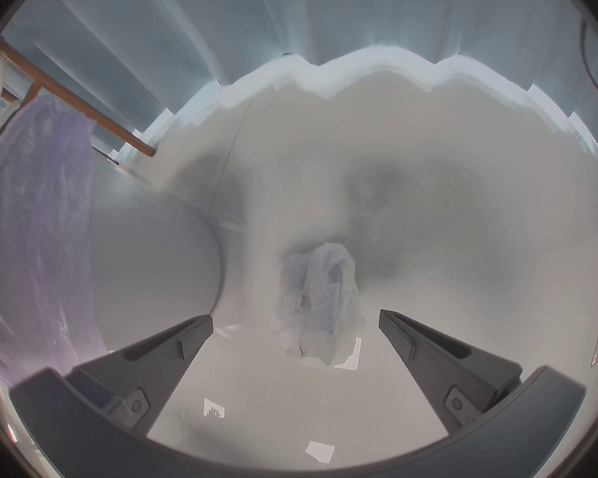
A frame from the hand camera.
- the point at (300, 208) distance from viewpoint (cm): 21
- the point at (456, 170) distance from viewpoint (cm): 17
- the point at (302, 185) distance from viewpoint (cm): 22
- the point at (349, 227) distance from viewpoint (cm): 19
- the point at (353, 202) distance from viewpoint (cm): 20
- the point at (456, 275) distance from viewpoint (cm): 15
